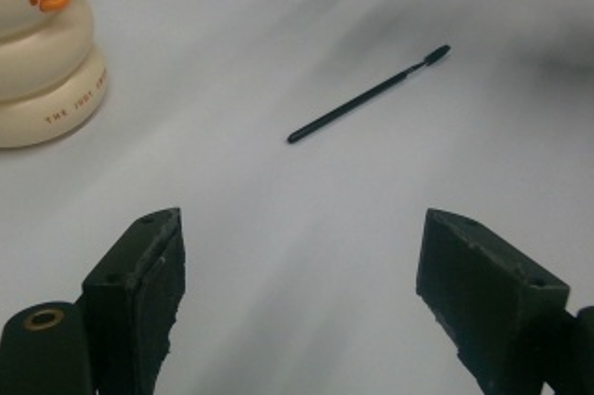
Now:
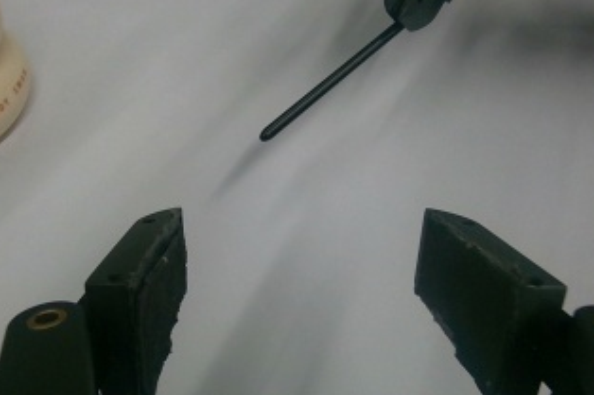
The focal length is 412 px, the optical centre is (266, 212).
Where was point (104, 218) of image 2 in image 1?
[165, 198]
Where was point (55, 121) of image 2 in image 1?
[125, 116]
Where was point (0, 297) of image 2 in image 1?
[74, 256]
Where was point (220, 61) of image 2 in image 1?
[269, 75]
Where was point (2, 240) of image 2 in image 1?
[77, 209]
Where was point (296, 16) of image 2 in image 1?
[337, 41]
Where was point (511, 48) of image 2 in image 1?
[534, 79]
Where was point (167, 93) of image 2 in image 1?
[222, 98]
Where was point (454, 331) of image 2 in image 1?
on the gripper
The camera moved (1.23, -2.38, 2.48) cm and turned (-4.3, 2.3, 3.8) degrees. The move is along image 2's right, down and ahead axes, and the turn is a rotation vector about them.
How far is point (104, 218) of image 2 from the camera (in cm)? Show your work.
Match in image 1: (165, 198)
Lens distortion: small
Without the rotation = (165, 198) rotated by (4.3, -2.3, -3.8) degrees = (145, 174)
Shift in y = 174 − 218 = -44 px
Pixels from centre = 174 − 212 = -38 px
Depth = (focal length × move down − pixels from centre × move ahead) / shift = (412 × (-2.38) − (-38) × 2.48) / (-44) = (-980.56 − (-94.24)) / (-44) = -886.32 / (-44) = 20.1 cm
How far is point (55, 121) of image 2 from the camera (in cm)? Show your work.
Match in image 1: (125, 116)
Lens distortion: small
Without the rotation = (125, 116) rotated by (4.3, -2.3, -3.8) degrees = (96, 92)
Shift in x = 96 − 55 = 41 px
Pixels from centre = 96 − 266 = -170 px
Depth = (focal length × move right − pixels from centre × move ahead) / shift = (412 × 1.23 − (-170) × 2.48) / 41 = (506.76 − (-421.6)) / 41 = 928.36 / 41 = 22.6 cm
